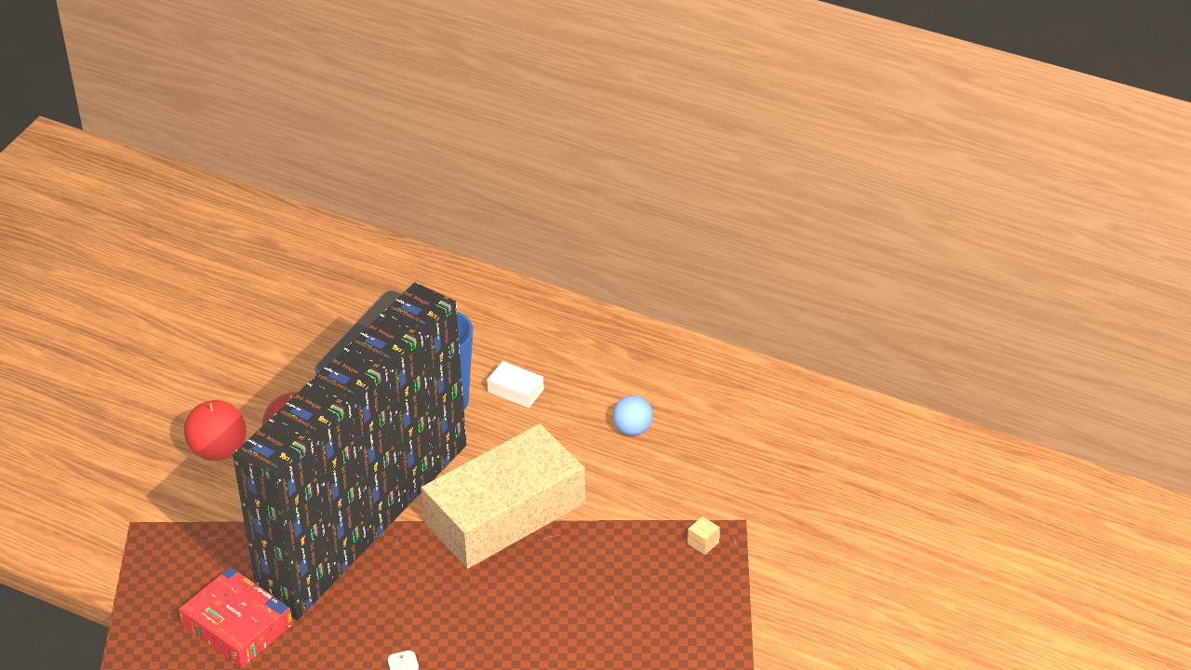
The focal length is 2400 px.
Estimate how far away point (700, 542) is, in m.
2.441
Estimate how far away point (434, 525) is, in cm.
246.3
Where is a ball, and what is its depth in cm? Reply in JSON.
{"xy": [633, 415], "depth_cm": 254.2}
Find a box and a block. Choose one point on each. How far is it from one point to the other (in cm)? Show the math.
Box: pixel (353, 448), depth ~ 235.4 cm
Block: pixel (703, 535), depth ~ 243.6 cm
Gap across the image ~ 35.9 cm
Depth gap = 243.6 - 235.4 = 8.2 cm
Straight-line distance = sqrt(gap across the image**2 + depth gap**2) = sqrt(35.9**2 + 8.2**2) = 36.8 cm
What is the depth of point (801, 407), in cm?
259.9
